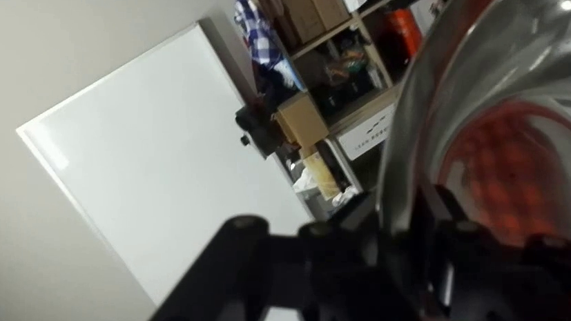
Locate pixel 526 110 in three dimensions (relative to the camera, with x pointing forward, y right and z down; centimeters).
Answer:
(19.4, 9.4, -1.9)

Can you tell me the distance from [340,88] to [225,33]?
2.209 ft

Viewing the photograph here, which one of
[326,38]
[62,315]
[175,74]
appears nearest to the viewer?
[326,38]

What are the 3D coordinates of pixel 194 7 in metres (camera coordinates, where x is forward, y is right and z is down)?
(2.607, -0.468, -0.790)

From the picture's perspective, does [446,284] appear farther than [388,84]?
No

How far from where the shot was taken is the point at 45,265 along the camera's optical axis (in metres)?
2.898

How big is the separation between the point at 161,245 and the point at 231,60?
1128mm

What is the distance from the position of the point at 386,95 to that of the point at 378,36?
12.89 inches

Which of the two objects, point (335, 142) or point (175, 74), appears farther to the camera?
point (175, 74)

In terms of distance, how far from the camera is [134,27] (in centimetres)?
259.7

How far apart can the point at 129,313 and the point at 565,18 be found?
3.199 m

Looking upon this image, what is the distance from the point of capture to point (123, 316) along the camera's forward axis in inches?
120.34

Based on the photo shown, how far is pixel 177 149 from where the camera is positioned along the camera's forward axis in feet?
9.175

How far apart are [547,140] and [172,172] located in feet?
8.957

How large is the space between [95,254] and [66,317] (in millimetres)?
441

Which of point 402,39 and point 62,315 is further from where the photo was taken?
point 62,315

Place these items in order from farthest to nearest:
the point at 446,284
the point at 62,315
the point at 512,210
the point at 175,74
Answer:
1. the point at 62,315
2. the point at 175,74
3. the point at 512,210
4. the point at 446,284

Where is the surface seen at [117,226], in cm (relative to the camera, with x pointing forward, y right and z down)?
(287.7, -93.4, 36.4)

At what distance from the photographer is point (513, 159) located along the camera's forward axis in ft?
0.637

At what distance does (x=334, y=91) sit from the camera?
8.572 feet

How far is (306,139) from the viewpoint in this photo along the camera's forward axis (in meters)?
2.414

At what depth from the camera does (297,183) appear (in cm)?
271.1

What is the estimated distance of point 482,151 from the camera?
0.193 meters
